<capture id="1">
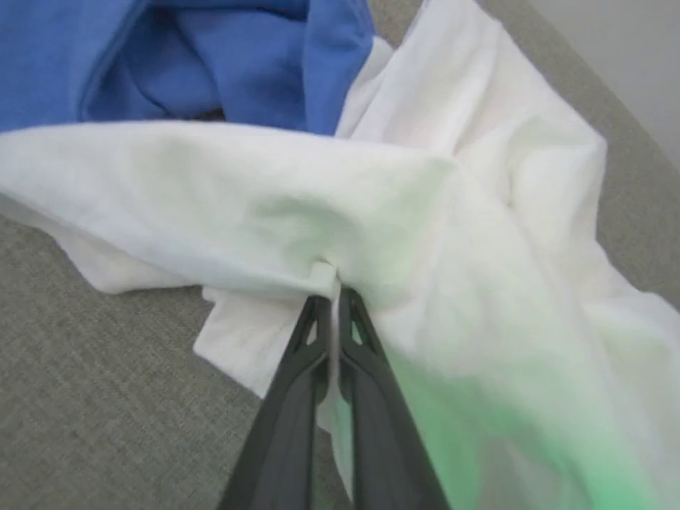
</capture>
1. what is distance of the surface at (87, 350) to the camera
11 cm
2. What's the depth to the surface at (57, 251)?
12 cm
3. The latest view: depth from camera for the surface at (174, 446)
11 cm
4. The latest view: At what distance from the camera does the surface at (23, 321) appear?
11 cm
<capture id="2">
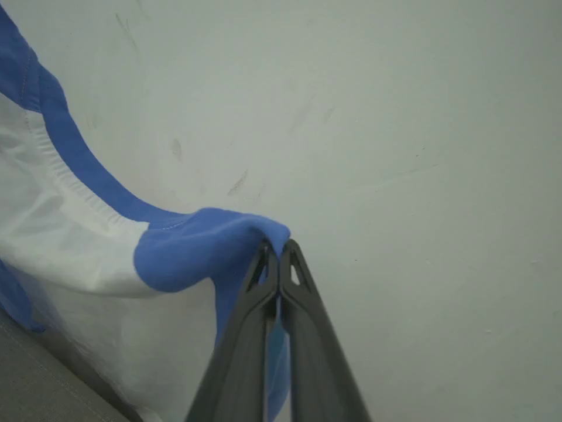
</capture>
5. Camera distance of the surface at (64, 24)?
28 cm
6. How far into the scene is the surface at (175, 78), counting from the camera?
25 cm
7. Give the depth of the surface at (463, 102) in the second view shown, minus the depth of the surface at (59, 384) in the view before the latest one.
6 cm
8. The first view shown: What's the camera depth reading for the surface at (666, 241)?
19 cm
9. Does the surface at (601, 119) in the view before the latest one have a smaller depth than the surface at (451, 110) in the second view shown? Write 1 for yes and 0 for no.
0
